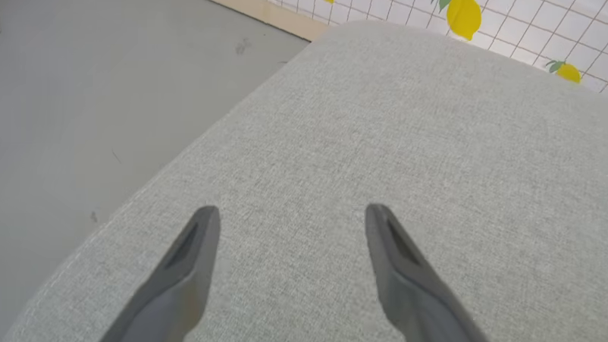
What depth would a depth sensor at the camera report for the point at x=336, y=86? In centimeters, please. Digits only.
33.5
From where this photo was taken, how far away is the point at x=151, y=1? In centimeters, please. Digits only.
111.5
Depth to the point at x=193, y=24, please. In centimeters, please. Digits only.
105.5
In terms of depth, which comes first from the camera: the point at x=150, y=161 or the point at x=408, y=43?
point at x=408, y=43
I want to know how far the point at x=262, y=274 is from the camera. In centimeters, please. Digits only.
20.3
